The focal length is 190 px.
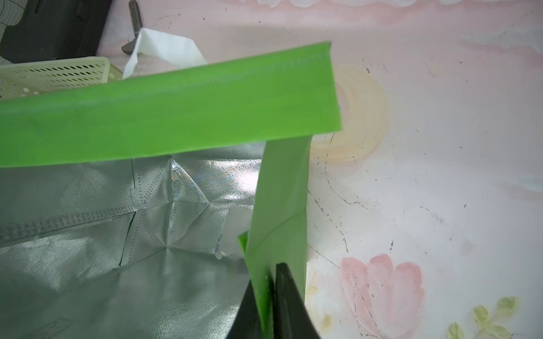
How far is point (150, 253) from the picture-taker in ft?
0.912

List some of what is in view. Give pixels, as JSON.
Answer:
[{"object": "small whitish crinkly ice pack", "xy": [236, 226]}]

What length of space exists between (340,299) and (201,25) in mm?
517

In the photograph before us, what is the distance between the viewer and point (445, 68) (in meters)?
0.283

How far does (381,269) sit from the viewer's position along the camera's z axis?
0.262 meters

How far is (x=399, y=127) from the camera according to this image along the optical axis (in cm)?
28.4

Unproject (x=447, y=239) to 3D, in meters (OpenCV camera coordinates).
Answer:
(0.237, 0.092, 0.252)

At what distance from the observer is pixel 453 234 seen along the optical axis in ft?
0.825

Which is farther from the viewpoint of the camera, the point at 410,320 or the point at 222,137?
the point at 410,320

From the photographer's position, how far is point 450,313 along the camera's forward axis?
0.240 m

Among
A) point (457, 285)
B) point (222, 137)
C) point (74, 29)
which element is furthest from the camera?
point (74, 29)

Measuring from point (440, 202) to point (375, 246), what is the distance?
0.338 feet

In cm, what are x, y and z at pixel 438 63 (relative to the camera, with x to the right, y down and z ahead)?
(25.6, -14.3, 28.5)

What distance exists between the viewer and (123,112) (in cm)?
6.8

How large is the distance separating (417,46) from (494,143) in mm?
167

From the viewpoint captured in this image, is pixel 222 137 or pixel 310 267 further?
pixel 310 267

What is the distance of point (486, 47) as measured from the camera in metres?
0.275

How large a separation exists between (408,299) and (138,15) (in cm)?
69.3
